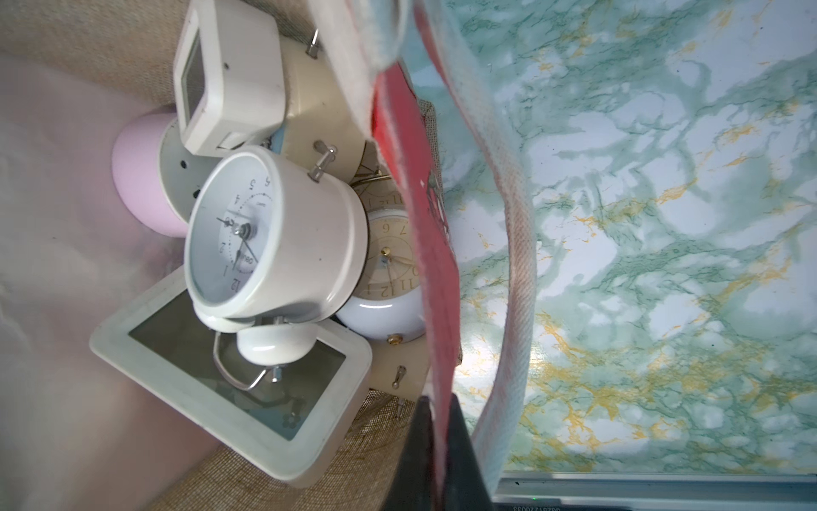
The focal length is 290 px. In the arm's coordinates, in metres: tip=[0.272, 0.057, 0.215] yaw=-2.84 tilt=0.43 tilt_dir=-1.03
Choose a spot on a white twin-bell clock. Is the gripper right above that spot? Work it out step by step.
White twin-bell clock: pixel (274, 230)
Going straight down, the gripper lands at: (441, 293)
Error right in the picture ≈ -0.065 m
Error up in the picture ≈ 0.058 m
Picture right, in the arm's axes = (cos(yaw), sin(yaw)) = (cos(-2.84), sin(-2.84)) = (-0.955, -0.297)
Picture up, in the arm's axes = (-sin(yaw), cos(yaw)) = (0.297, -0.955)
Move = error right × picture right + error up × picture up = -0.065 × (-0.955, -0.297) + 0.058 × (0.297, -0.955) = (0.079, -0.036) m
Target = tip + move = (0.272, 0.057) + (0.079, -0.036) = (0.351, 0.021) m
Length of the move = √(0.079² + (-0.036)²) = 0.087 m
Lined up (within 0.02 m)? 0.087 ≥ 0.02, so no
